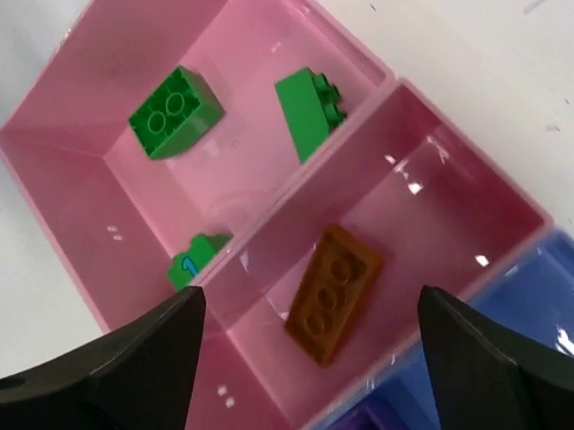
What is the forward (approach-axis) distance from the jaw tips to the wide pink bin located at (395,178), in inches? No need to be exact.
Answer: Approx. 4 in.
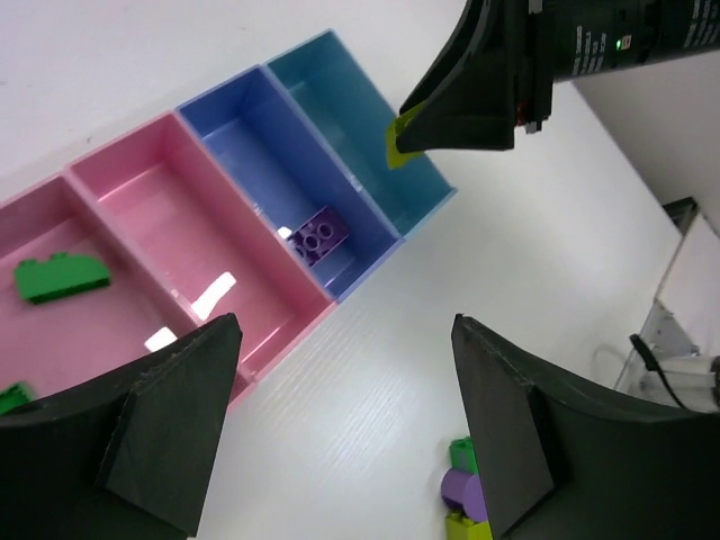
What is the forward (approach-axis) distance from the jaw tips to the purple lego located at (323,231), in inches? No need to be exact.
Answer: Approx. 7 in.
